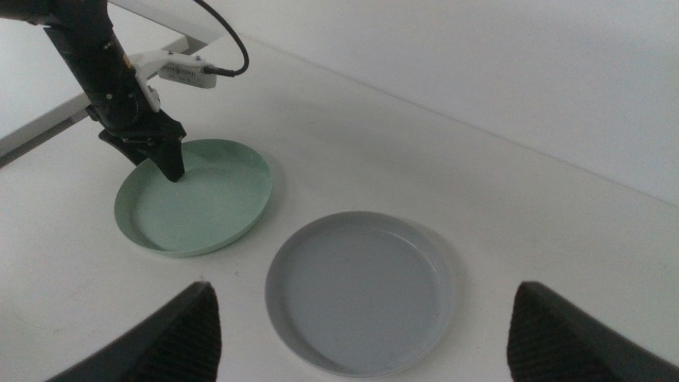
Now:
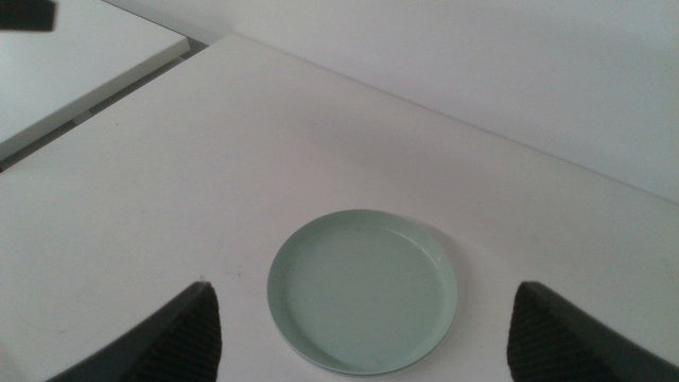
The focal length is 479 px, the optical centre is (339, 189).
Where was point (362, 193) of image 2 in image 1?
[360, 194]
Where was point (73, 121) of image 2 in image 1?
[71, 118]
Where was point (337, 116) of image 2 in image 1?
[336, 116]
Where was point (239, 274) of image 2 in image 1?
[237, 274]
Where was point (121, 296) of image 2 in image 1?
[118, 295]
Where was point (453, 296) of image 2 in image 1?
[451, 298]
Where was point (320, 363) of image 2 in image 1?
[318, 364]
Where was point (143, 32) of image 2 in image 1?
[142, 30]
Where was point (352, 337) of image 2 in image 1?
[350, 339]
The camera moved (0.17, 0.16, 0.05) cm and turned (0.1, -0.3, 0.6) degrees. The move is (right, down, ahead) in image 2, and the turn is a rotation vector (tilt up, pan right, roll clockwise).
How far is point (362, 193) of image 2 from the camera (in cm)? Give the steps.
In image 1: (360, 194)
Lens distortion: small
Without the rotation = (360, 194) rotated by (-0.1, 0.3, -0.6) degrees = (363, 195)
Disparity in y = 195 - 193 = 2 px, too small to triangulate
Depth: about 58.5 cm
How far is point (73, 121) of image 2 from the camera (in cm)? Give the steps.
In image 1: (71, 118)
Lens distortion: small
Without the rotation = (71, 118) rotated by (-0.1, 0.3, -0.6) degrees = (74, 122)
Disparity in x = 74 - 73 = 1 px, too small to triangulate
Depth: about 75.5 cm
